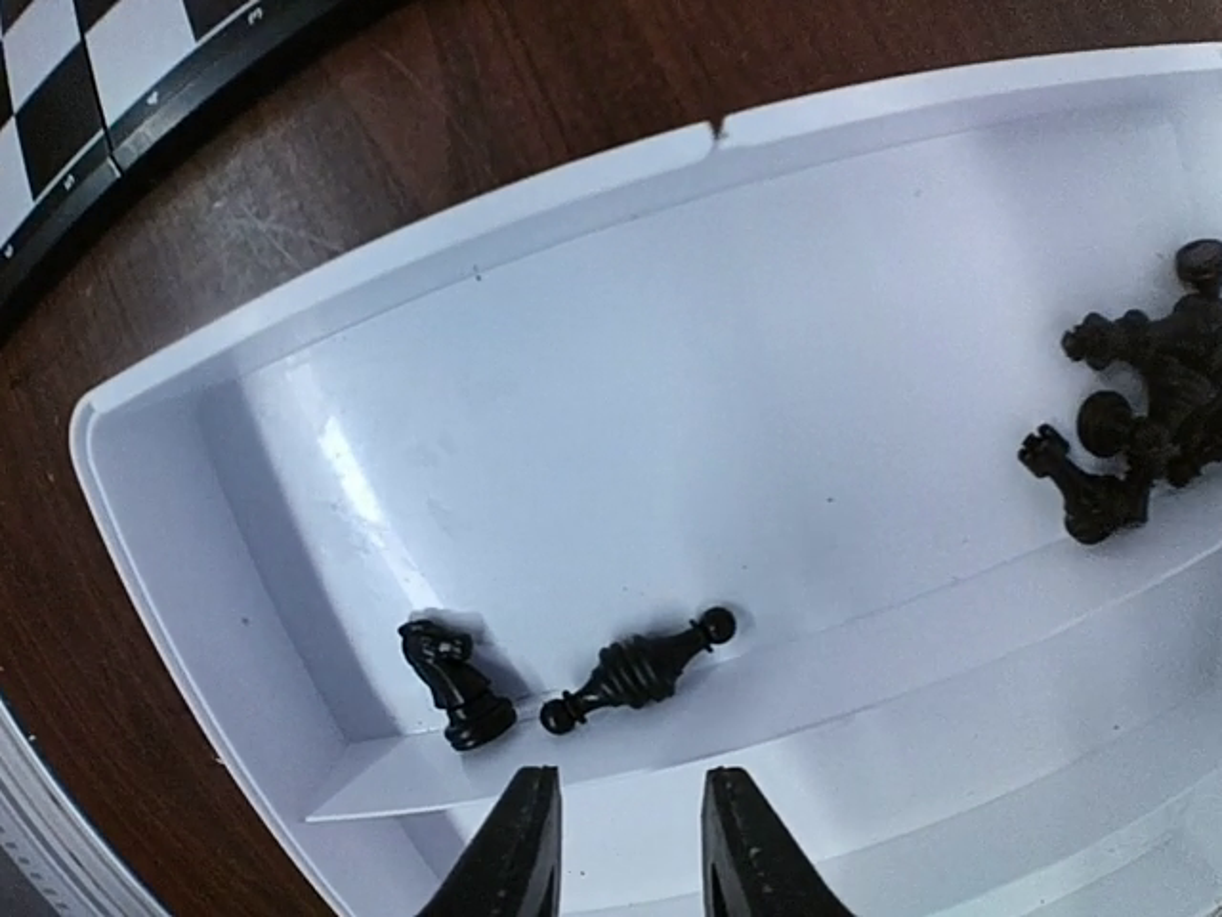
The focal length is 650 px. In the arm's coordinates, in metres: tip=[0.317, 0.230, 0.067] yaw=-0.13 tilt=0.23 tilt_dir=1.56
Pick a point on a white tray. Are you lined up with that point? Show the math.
White tray: at (573, 383)
Spot straight below the gripper: (635, 676)
Error right in the picture ~ -0.012 m
Error up in the picture ~ 0.061 m
Picture right, in the arm's axes = (cos(yaw), sin(yaw)) = (cos(-0.13), sin(-0.13)) = (0.992, -0.130)
Picture up, in the arm's axes = (-sin(yaw), cos(yaw)) = (0.130, 0.992)
Move = error right * picture right + error up * picture up = -0.012 * (0.992, -0.130) + 0.061 * (0.130, 0.992) = (-0.004, 0.062) m
Target = tip + move = (0.317, 0.230) + (-0.004, 0.062) = (0.313, 0.292) m
Length of the move = sqrt((-0.004)**2 + 0.062**2) = 0.062 m
Lined up (within 0.02 m)? 0.062 >= 0.02, so no
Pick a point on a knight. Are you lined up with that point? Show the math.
Knight: at (453, 682)
Spot straight below the gripper: (635, 676)
Error right in the picture ~ -0.041 m
Error up in the picture ~ -0.004 m
Picture right, in the arm's axes = (cos(yaw), sin(yaw)) = (cos(-0.13), sin(-0.13)) = (0.992, -0.130)
Picture up, in the arm's axes = (-sin(yaw), cos(yaw)) = (0.130, 0.992)
Move = error right * picture right + error up * picture up = -0.041 * (0.992, -0.130) + (-0.004) * (0.130, 0.992) = (-0.041, 0.001) m
Target = tip + move = (0.317, 0.230) + (-0.041, 0.001) = (0.276, 0.231) m
Length of the move = sqrt((-0.041)**2 + 0.001**2) = 0.041 m
Lined up (within 0.02 m)? 0.041 >= 0.02, so no
